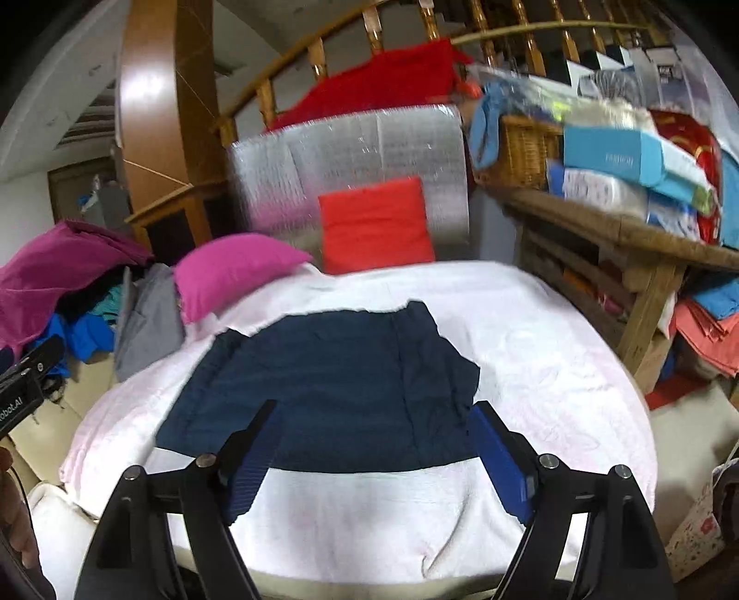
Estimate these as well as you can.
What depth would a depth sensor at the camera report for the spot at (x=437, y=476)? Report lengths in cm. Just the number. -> 32.1
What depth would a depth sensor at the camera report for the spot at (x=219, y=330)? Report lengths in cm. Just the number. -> 76.6
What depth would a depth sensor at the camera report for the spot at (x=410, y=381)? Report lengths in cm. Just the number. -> 41.7
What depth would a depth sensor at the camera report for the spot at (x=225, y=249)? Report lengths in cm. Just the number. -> 76.7
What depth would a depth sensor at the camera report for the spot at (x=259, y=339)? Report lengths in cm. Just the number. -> 55.7
